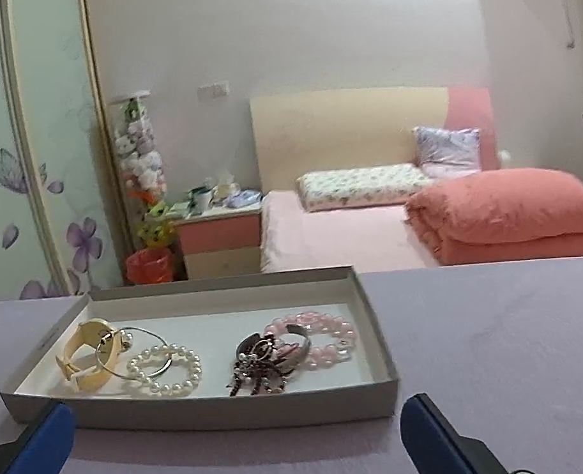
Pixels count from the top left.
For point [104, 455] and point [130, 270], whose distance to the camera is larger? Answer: Point [130, 270]
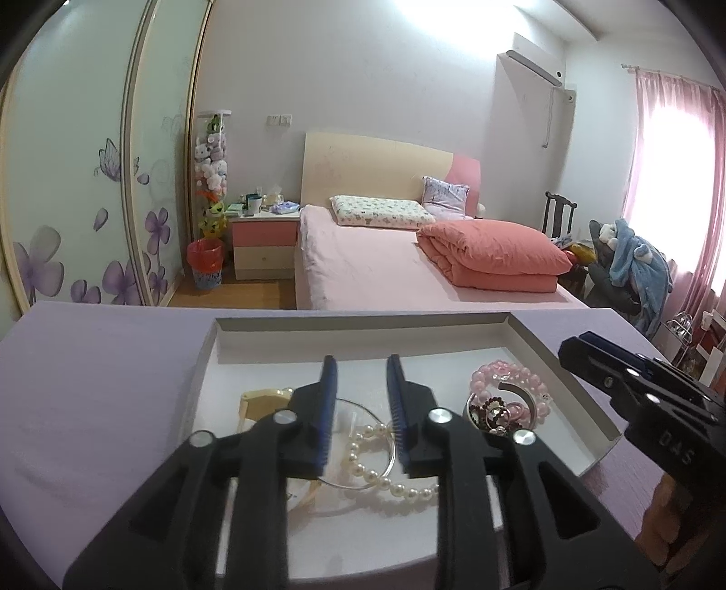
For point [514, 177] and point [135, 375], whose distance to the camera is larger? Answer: Point [514, 177]
